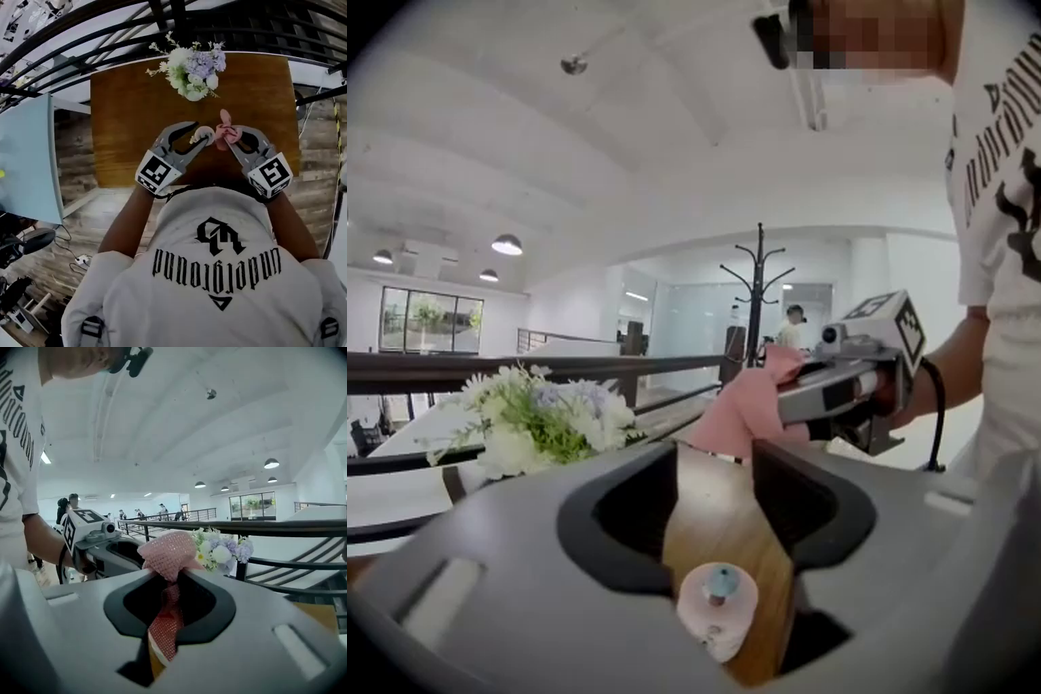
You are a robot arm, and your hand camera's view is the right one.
Operator: Depth estimate for the spot at <761, 291>, please. Roughly is fine. Say it as you would aloud.
Robot: ninety-nine centimetres
Operator: Farther one, the spot at <826, 408> or the spot at <880, 273>?
Robot: the spot at <880, 273>
Operator: Depth estimate for the spot at <690, 230>, please. Roughly is fine. Say it as you would aloud.
Robot: two hundred one centimetres
Operator: How far away from the viewer does the spot at <560, 246> sit? Roughly is fine. Say it as you would aloud.
Robot: three hundred ninety centimetres
Operator: is the spot at <681, 164> closer than 100 centimetres to the camera
Robot: no
Operator: Check whether the distance from the camera to the spot at <734, 339> is below 400 centimetres.
Robot: yes
